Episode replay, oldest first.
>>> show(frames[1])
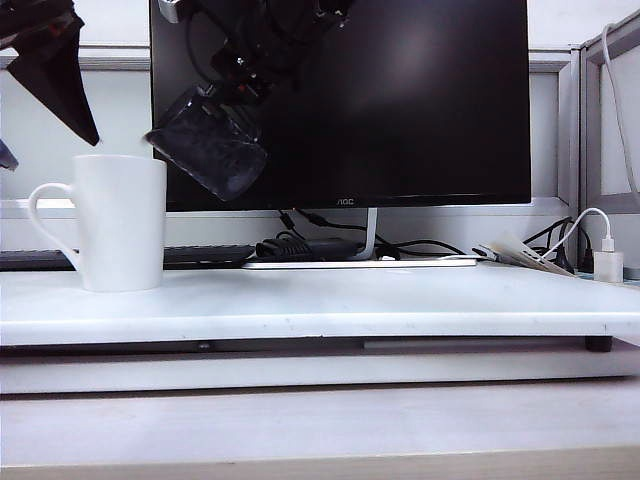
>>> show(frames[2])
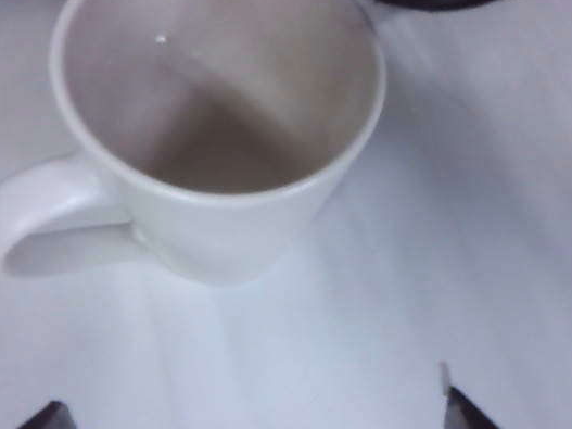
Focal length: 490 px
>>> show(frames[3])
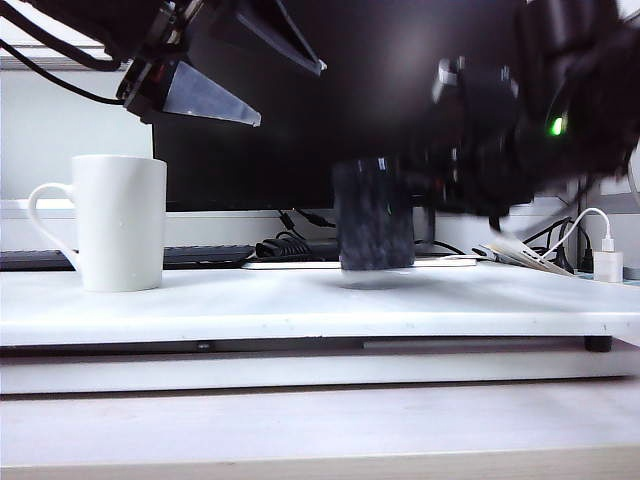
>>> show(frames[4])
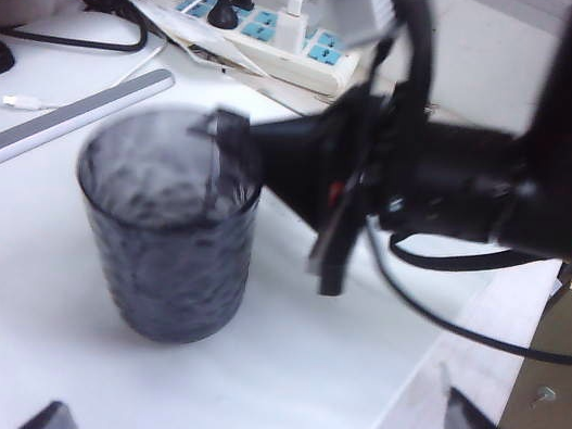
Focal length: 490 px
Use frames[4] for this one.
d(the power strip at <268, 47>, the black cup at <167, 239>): 0.428 m
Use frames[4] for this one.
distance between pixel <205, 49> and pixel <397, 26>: 0.325 m
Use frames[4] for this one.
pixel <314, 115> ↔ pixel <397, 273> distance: 0.142 m
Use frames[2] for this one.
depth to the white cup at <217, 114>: 0.210 m
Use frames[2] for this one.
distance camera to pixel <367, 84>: 0.135 m
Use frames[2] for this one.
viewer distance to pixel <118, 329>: 0.218 m
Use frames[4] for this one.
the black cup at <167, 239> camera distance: 0.198 m
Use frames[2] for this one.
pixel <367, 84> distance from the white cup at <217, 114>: 0.090 m
